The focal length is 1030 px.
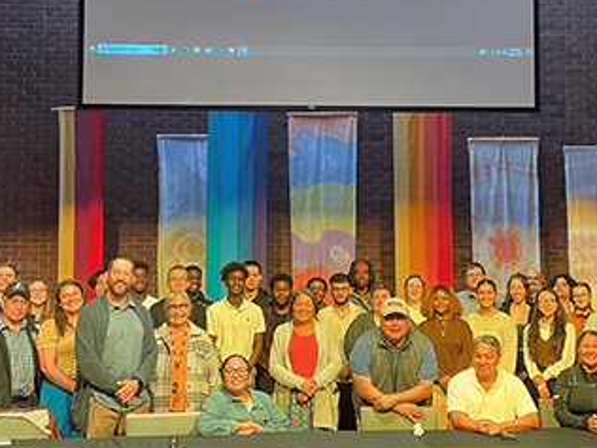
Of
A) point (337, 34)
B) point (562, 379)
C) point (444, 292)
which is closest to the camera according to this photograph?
point (562, 379)

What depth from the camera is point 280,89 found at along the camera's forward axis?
853 centimetres

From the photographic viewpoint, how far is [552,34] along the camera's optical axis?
972 centimetres

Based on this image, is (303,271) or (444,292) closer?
(444,292)

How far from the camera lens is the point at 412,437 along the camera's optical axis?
15.7 ft

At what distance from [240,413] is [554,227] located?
5370mm

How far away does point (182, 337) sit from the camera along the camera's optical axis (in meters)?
6.04

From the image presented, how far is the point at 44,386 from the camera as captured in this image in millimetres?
6784

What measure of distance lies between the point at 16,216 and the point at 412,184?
3.65 metres

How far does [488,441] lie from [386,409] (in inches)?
41.9

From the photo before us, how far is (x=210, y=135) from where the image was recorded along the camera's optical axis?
931 centimetres

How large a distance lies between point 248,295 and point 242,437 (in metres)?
2.72

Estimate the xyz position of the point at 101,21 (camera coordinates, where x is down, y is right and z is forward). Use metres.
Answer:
(-1.66, -1.62, 8.44)

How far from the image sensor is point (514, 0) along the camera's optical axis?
8533mm

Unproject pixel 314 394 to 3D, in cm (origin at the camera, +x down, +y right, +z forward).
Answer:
(101, 10, 615)

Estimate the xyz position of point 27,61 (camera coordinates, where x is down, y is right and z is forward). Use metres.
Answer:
(-1.50, -2.50, 9.53)

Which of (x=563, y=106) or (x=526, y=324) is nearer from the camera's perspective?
(x=526, y=324)

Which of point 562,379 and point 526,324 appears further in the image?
point 526,324

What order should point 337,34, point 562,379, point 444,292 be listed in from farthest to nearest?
point 337,34 → point 444,292 → point 562,379

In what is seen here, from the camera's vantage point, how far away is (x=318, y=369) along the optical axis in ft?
20.3

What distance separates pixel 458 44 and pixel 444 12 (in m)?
0.30

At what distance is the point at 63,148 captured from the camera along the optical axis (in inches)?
371

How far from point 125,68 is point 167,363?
3225 millimetres
